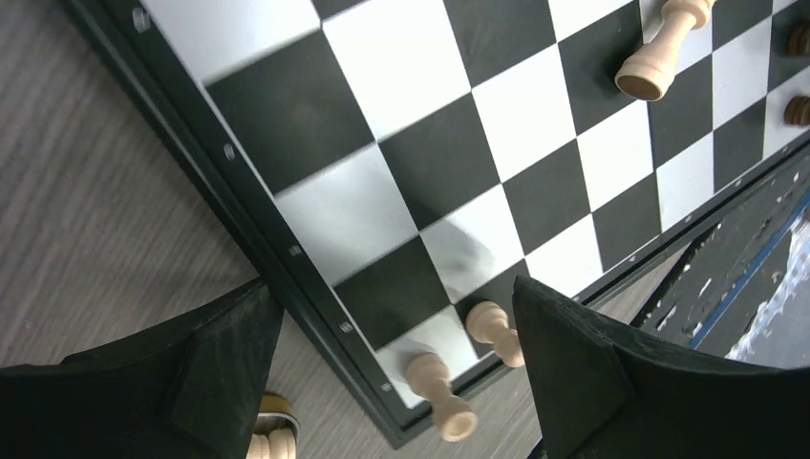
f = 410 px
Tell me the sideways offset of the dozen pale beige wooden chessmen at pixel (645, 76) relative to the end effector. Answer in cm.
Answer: 9.5 cm right
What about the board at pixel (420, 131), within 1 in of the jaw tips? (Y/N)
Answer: N
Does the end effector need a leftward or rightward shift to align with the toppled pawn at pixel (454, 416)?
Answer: Right
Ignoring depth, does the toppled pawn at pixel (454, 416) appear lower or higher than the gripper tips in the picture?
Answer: Lower
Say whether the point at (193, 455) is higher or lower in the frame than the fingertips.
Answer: Lower
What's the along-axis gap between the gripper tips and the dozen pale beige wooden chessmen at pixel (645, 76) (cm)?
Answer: 6.3 cm
